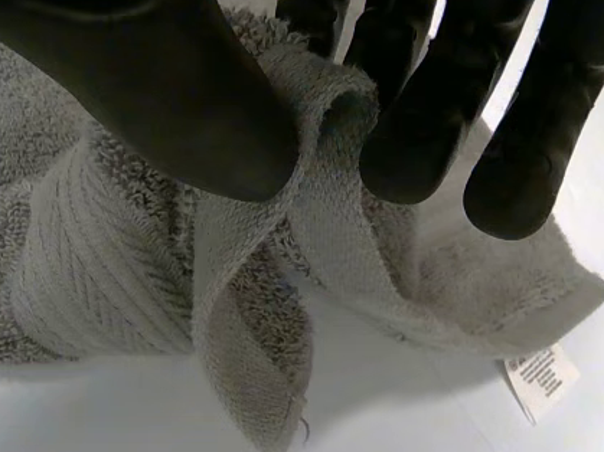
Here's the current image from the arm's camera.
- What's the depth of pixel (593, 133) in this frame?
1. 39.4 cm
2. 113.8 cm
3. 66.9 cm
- 1
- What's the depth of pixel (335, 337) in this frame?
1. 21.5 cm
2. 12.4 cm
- 1
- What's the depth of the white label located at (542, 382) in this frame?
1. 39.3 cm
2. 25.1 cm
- 2
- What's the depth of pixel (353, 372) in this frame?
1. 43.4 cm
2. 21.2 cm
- 2
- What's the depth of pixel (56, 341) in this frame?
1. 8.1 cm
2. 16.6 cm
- 2
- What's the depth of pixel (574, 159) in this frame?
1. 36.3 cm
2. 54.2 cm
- 1
